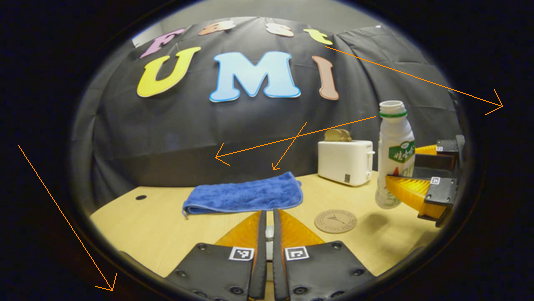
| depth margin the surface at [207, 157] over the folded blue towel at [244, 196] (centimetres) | 12 |
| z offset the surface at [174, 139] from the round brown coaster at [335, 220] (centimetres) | 20 |
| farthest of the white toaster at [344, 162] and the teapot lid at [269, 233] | white toaster |
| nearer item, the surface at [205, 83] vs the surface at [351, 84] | surface at [205, 83] |
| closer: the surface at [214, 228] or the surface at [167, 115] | surface at [214, 228] |
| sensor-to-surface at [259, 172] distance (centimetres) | 47 |
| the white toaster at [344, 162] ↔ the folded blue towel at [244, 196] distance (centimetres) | 30 |
